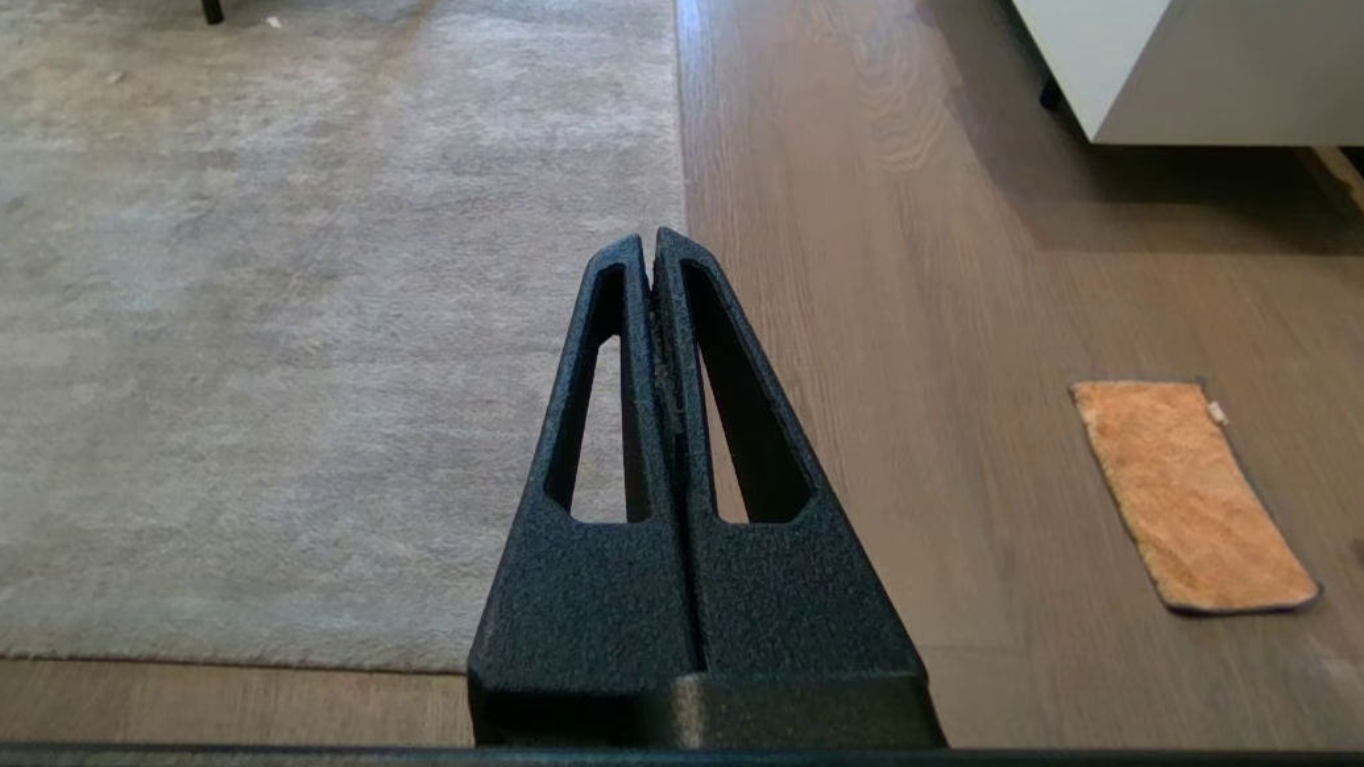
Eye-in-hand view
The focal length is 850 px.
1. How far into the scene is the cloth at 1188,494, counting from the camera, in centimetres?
81.9
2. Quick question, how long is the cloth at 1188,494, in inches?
9.6
